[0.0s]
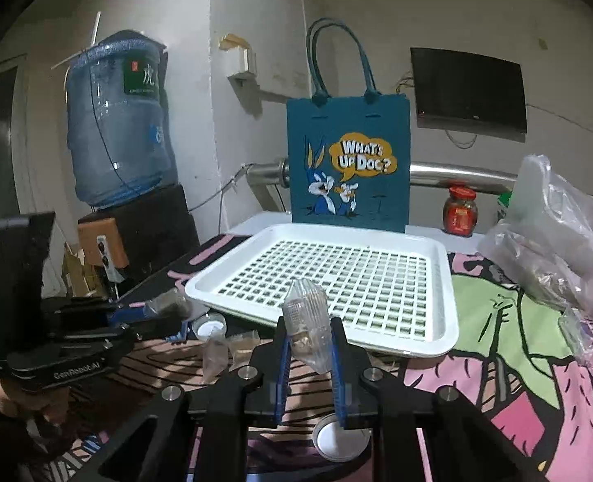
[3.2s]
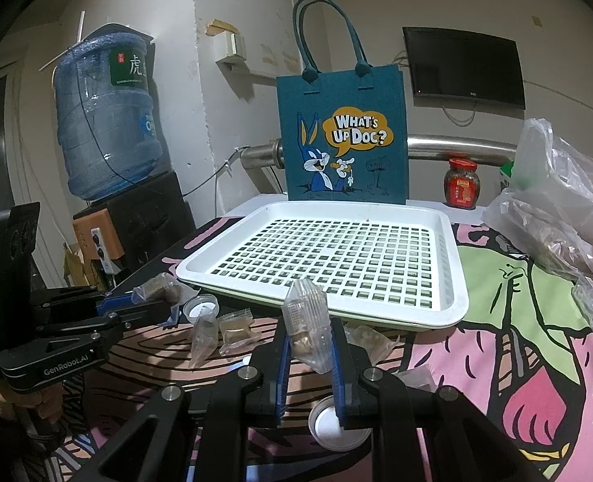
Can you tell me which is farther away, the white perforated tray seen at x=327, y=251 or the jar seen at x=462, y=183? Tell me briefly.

My answer is the jar.

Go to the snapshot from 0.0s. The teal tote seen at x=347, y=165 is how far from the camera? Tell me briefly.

About 50 cm.

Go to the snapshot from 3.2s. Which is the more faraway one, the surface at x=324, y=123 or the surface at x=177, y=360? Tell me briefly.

The surface at x=324, y=123, by depth.

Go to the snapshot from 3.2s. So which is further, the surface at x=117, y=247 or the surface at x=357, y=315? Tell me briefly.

The surface at x=117, y=247 lies farther out.

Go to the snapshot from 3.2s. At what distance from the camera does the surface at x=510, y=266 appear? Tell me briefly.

24 cm.

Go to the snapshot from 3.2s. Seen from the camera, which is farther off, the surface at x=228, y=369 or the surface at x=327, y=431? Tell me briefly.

The surface at x=228, y=369 sits farther back.

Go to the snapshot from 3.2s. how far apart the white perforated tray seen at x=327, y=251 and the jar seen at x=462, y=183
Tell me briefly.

They're about 34 cm apart.

